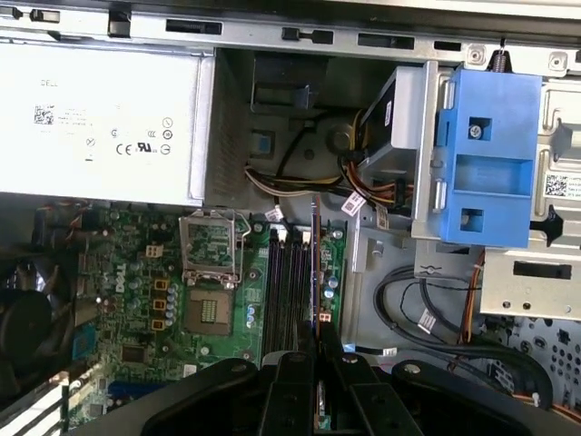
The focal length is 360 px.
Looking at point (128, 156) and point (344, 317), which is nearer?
point (128, 156)

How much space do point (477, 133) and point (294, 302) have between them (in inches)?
8.18

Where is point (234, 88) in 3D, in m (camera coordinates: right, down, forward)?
(-0.037, -0.088, 0.237)

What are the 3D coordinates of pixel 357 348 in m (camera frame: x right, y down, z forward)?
(0.060, 0.114, 0.324)

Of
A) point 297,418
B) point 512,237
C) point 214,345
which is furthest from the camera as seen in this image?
point 214,345

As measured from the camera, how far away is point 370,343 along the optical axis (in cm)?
33.9

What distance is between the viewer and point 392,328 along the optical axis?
328 mm

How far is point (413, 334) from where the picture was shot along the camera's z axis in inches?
13.09

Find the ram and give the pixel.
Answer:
[315, 263]

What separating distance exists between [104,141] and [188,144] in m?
0.043

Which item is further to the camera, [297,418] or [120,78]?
[120,78]

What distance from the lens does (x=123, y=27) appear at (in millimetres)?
173

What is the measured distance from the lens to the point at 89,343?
0.326 metres

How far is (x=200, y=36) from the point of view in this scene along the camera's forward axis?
17.2 cm

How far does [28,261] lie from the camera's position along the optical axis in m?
0.231

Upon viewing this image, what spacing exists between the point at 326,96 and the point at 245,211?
0.124m

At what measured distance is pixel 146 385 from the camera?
0.330 m

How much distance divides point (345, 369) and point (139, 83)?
166mm
